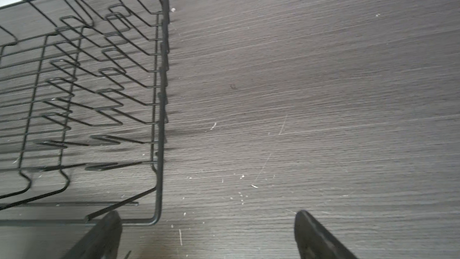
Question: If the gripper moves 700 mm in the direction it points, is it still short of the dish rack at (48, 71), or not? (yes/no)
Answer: no

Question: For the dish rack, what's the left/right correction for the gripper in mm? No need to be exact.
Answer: left by 308 mm

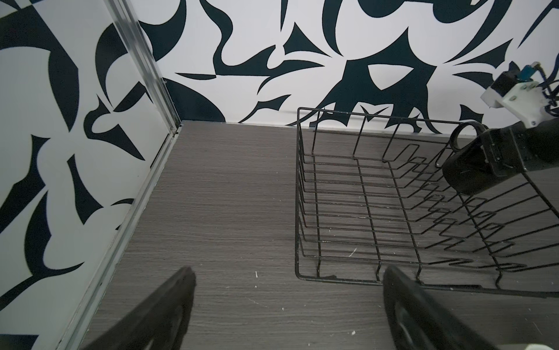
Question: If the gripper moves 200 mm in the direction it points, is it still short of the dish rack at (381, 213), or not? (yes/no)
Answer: yes

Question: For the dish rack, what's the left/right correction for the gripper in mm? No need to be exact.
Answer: right by 213 mm

